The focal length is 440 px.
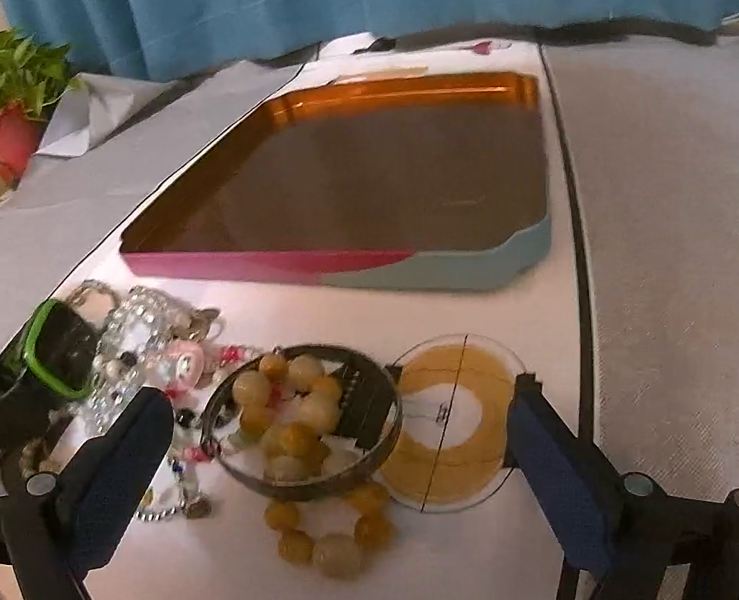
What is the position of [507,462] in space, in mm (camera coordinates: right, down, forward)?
(40, 47, 115)

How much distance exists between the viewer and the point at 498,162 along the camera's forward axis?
0.791 feet

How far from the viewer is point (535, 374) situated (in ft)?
0.437

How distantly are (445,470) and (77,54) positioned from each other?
35.79 inches

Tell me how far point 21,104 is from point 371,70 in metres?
0.595

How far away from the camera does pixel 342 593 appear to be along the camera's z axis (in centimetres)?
9.7

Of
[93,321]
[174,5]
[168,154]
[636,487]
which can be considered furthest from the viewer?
[174,5]

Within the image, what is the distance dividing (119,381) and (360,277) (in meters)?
0.111

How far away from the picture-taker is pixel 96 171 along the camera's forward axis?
45.5 cm

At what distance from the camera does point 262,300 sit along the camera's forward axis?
0.193m

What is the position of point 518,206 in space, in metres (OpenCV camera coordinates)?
(0.072, -0.044, 0.199)

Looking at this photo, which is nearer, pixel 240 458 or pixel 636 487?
pixel 636 487

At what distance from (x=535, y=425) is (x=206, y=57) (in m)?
0.761

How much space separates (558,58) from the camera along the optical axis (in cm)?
37.5

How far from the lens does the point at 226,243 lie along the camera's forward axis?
0.241 meters

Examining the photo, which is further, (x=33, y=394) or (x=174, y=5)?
(x=174, y=5)

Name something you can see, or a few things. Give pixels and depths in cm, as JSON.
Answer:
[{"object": "tray", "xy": [352, 270], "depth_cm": 17.5}, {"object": "watch", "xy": [53, 356], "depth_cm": 15.7}, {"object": "round yellow disc", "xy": [451, 427], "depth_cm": 12.9}, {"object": "yellow beads", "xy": [295, 427], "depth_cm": 12.2}]

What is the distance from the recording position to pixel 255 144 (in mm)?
356
